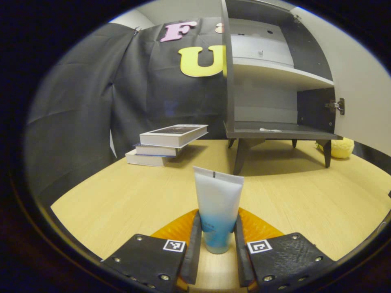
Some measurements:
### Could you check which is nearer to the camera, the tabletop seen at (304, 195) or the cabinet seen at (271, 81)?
tabletop

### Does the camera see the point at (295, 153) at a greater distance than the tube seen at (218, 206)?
yes

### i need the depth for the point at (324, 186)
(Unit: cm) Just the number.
19.2

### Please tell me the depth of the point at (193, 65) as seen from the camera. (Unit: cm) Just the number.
65.8

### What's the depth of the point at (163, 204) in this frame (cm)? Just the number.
24.3

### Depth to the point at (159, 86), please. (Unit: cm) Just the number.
72.9

